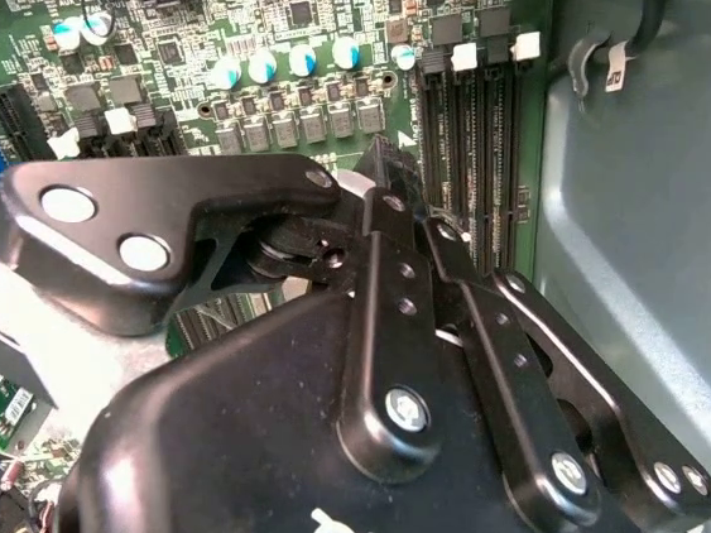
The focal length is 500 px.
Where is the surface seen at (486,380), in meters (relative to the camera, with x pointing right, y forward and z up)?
(0.023, 0.089, -0.020)

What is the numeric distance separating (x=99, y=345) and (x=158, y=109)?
5.16 inches

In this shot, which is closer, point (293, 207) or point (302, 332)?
point (302, 332)

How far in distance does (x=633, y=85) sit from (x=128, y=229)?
0.14 m

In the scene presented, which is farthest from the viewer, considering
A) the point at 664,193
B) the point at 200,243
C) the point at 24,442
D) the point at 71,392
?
the point at 24,442

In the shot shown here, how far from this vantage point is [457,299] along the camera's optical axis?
0.351 ft

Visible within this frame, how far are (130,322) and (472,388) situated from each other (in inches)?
2.30

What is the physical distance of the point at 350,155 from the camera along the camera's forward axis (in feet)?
0.64

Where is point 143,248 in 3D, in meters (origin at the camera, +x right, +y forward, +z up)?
(-0.031, 0.073, 0.003)

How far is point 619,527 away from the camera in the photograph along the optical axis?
0.08 m

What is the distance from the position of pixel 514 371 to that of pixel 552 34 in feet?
0.45

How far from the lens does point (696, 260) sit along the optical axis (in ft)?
0.41

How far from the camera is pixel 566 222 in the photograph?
0.20 meters

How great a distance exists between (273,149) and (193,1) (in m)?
0.06

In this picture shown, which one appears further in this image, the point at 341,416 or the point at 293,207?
the point at 293,207

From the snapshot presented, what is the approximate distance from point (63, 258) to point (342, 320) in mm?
44

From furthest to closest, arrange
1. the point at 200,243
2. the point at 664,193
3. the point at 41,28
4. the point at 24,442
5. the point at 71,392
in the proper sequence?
the point at 24,442
the point at 41,28
the point at 664,193
the point at 200,243
the point at 71,392

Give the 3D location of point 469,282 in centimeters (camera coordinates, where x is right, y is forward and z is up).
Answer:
(2.7, 11.9, -0.4)

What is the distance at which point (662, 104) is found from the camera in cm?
12.8

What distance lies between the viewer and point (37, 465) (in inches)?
11.59

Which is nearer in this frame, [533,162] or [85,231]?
[85,231]

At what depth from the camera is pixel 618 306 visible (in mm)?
163

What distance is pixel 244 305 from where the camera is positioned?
243 mm
